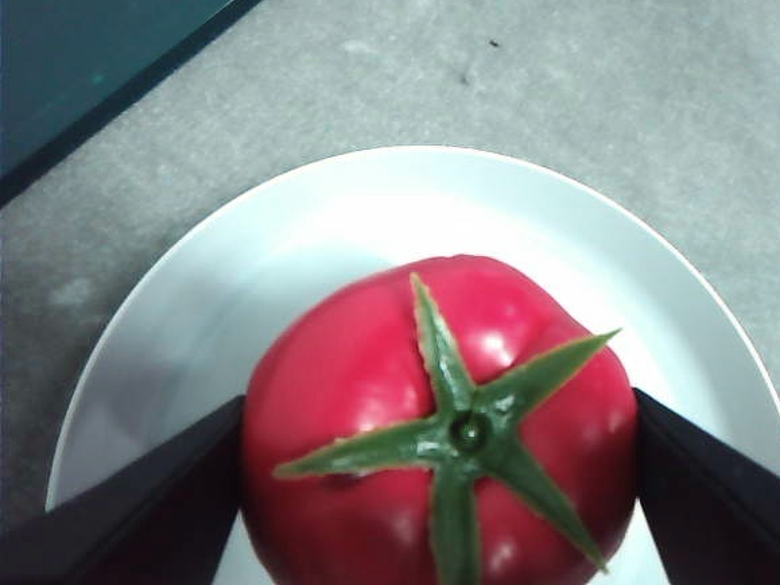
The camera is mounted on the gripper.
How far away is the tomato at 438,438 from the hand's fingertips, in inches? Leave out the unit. 1.0
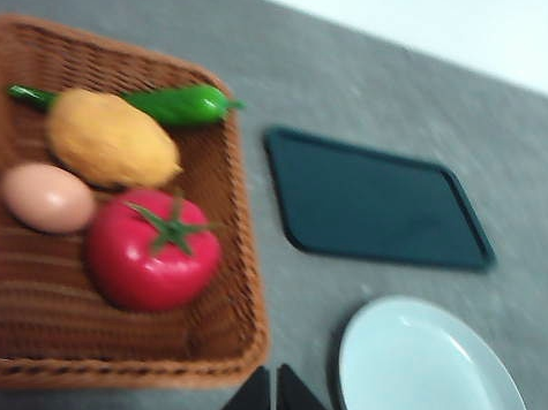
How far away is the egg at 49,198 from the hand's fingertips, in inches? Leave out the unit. 10.5
